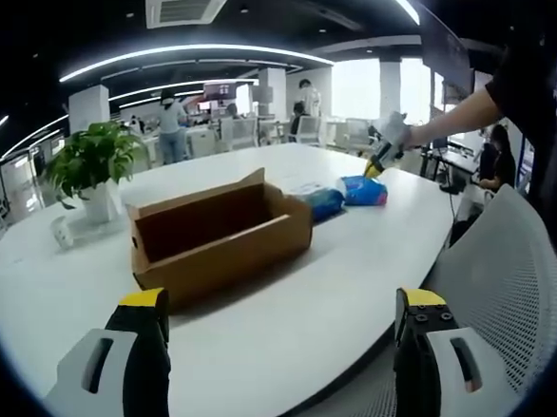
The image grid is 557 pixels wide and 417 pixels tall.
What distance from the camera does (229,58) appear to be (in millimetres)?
4540

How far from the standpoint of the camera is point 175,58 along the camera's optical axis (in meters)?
3.61

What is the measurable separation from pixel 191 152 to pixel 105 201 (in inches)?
114.34

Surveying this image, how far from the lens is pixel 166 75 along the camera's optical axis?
15.030 feet

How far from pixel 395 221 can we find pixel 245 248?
0.38m

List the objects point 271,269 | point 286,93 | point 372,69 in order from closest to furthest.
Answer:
point 271,269 → point 372,69 → point 286,93

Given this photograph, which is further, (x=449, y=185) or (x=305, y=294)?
(x=449, y=185)

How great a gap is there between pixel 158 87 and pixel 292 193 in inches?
274.31

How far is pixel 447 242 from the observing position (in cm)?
35.8

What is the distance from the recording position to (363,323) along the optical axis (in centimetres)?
22.3

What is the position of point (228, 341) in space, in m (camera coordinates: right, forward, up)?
(-0.063, 0.210, -0.169)

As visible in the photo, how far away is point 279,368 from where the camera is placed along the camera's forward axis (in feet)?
0.59

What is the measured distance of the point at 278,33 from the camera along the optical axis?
3366mm

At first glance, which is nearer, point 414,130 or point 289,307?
point 289,307

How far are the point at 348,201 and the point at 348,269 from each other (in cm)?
24.4

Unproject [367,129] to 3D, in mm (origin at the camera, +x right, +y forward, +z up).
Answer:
(1790, 3559, 1582)

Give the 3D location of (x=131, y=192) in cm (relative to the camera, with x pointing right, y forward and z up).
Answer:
(-60.9, 67.2, 6.4)

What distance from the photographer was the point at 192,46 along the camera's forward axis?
2.96 m

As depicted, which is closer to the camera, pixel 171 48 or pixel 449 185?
pixel 449 185

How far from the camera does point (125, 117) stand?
474.1 centimetres

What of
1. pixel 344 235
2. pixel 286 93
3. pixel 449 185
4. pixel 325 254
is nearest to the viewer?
pixel 325 254

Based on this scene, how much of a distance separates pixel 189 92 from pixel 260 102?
11.376 feet

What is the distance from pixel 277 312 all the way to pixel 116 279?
1.025 ft
